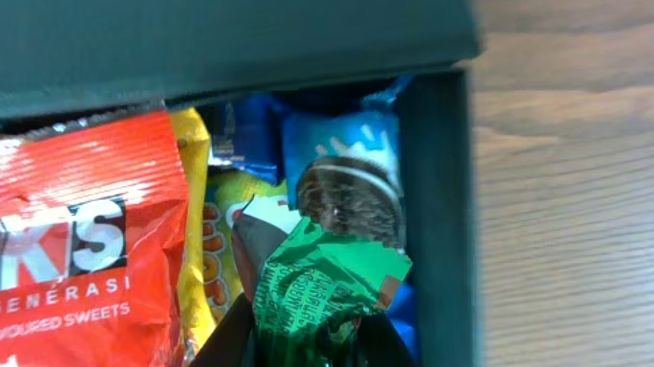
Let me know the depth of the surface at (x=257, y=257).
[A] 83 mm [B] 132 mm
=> [A] 83 mm
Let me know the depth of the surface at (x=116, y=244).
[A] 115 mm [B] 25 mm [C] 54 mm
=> [A] 115 mm
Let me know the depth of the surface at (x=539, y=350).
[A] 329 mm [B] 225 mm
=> [B] 225 mm
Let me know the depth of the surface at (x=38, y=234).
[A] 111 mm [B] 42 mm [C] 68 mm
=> [A] 111 mm
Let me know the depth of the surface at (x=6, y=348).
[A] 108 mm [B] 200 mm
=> [A] 108 mm
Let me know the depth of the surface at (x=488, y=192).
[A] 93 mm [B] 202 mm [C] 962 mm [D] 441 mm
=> [B] 202 mm
